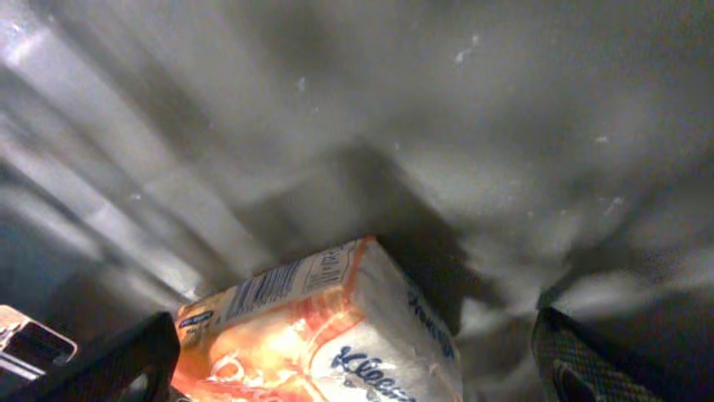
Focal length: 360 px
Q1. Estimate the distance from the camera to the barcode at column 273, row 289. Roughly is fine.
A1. 9 centimeters.

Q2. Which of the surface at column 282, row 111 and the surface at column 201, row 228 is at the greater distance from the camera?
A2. The surface at column 201, row 228.

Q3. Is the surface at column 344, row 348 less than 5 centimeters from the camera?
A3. Nope.

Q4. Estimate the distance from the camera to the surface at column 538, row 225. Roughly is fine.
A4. 8 centimeters.

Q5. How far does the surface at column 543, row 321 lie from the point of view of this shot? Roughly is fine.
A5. 9 centimeters.

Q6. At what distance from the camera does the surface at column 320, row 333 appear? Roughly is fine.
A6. 7 centimeters.

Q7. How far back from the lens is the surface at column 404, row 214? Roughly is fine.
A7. 8 centimeters.

